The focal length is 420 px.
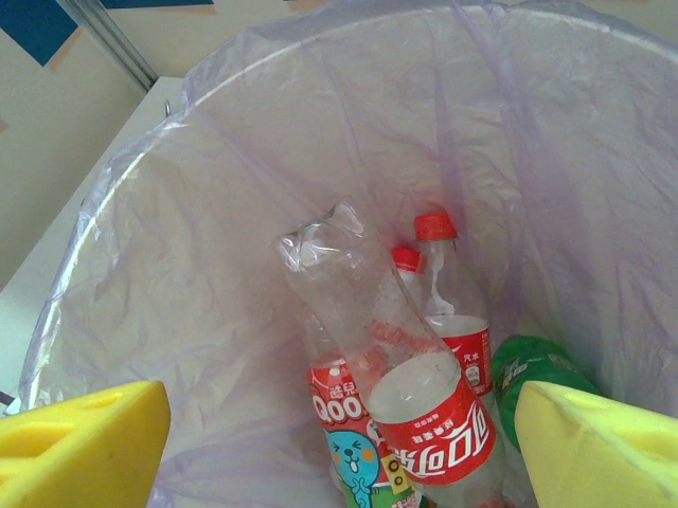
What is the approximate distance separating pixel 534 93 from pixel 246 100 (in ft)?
0.451

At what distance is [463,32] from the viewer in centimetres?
17.8

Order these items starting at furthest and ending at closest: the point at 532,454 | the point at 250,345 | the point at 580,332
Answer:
1. the point at 250,345
2. the point at 580,332
3. the point at 532,454

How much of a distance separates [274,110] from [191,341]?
148 mm

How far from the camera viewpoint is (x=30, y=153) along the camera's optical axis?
0.691 m

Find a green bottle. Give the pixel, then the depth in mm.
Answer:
(534, 370), 265 mm

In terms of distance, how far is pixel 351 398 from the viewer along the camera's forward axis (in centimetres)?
25.9

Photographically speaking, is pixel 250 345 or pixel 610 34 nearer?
pixel 610 34

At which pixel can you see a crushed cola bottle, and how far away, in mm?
(424, 413), 222 mm

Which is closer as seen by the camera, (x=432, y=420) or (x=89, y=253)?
(x=89, y=253)

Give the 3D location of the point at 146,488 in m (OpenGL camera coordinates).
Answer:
(-0.040, -0.049, -0.086)

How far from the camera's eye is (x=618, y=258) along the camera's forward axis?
20.1cm

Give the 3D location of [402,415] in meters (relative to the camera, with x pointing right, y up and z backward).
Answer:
(0.035, -0.088, -0.226)

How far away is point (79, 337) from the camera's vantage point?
0.190 m

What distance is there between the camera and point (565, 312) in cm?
26.4

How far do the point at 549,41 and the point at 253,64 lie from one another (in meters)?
0.133

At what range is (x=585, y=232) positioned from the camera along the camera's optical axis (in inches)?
8.24

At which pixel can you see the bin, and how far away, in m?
[212,191], 0.242 m

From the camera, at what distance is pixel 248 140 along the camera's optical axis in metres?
0.229

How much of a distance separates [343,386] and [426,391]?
0.056m
